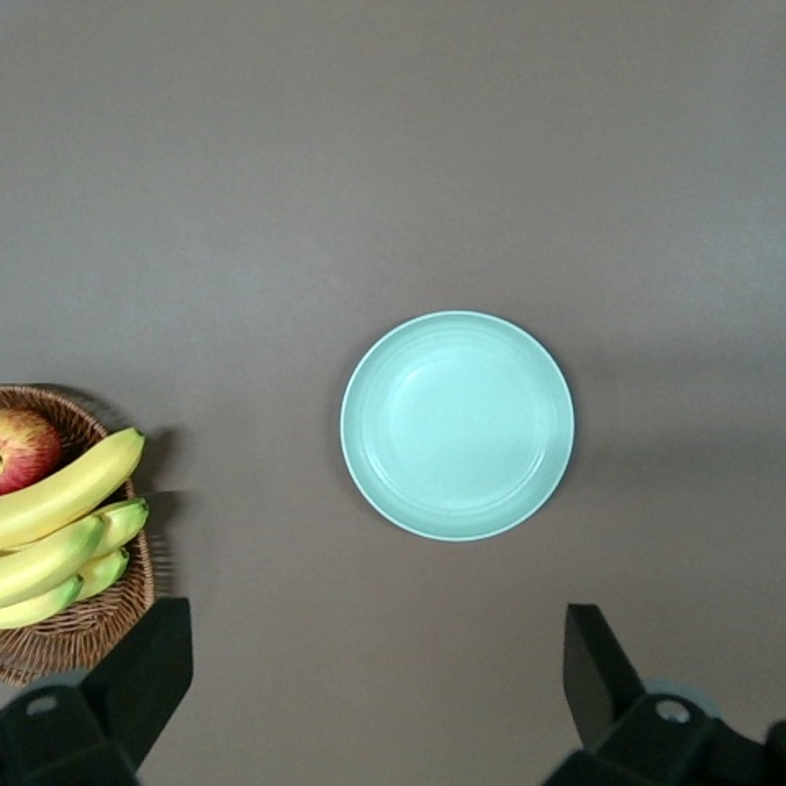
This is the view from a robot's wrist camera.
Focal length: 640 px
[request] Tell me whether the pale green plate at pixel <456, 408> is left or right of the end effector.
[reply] right
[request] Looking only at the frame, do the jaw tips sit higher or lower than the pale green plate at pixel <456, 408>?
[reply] lower
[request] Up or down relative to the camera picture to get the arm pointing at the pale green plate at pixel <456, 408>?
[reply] up
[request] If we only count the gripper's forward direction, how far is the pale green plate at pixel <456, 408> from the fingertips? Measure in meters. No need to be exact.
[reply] 0.40 m
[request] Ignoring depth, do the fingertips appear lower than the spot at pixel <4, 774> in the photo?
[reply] no
